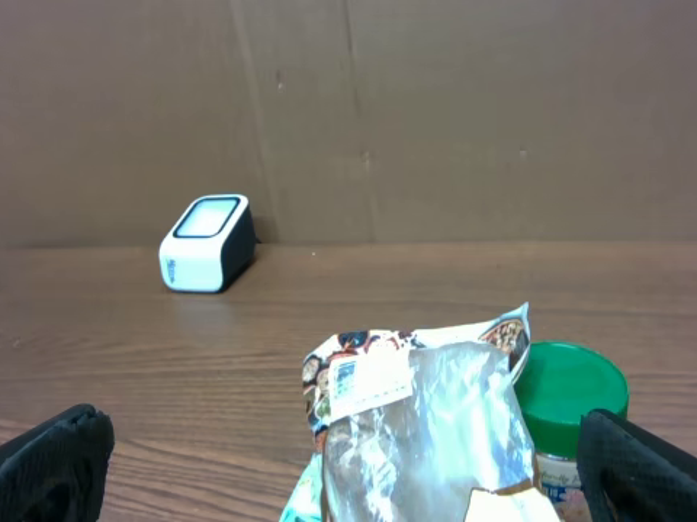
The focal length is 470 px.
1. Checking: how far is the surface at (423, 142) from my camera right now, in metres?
Roughly 0.591 m.
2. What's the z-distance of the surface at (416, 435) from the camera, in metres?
Somewhere near 0.221 m.
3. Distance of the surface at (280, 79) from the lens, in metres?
It's about 0.607 m away.
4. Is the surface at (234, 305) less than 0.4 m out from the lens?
Nope
